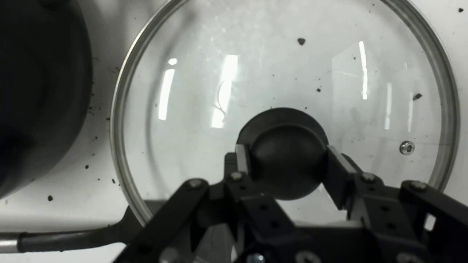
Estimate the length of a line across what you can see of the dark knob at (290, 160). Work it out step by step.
True size: about 5.8 cm
Opposite edges: (268, 110), (306, 195)
Apparent size = sqrt((306 - 268)^2 + (195 - 110)^2) = 93 px
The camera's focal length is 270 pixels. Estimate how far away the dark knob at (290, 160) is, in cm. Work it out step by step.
Depth = focal length * true size / apparent size = 270 * 5.8 / 93 = 16.8 cm
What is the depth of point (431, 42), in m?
0.192
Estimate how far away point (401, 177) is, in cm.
22.2
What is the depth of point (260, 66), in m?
0.220
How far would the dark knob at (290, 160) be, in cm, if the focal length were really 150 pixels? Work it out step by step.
Depth = focal length * true size / apparent size = 150 * 5.8 / 93 = 9.4 cm
